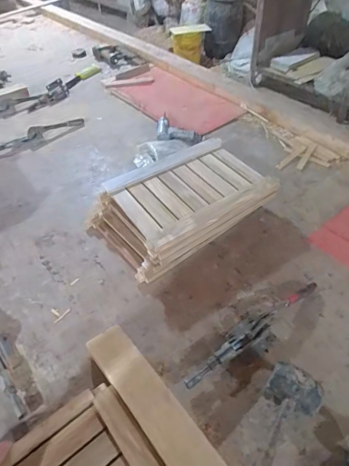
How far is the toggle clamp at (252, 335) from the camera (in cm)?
74.8
